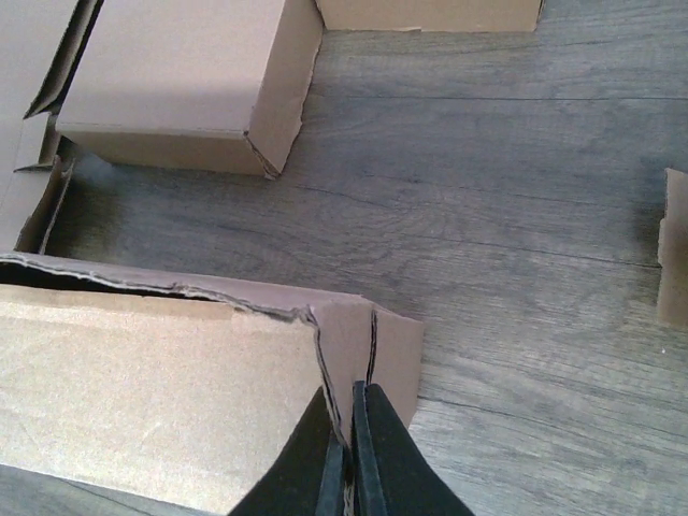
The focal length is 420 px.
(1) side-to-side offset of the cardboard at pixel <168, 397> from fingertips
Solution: 5.3 cm to the left.
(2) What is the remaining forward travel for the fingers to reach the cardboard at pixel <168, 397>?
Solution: 2.1 cm.
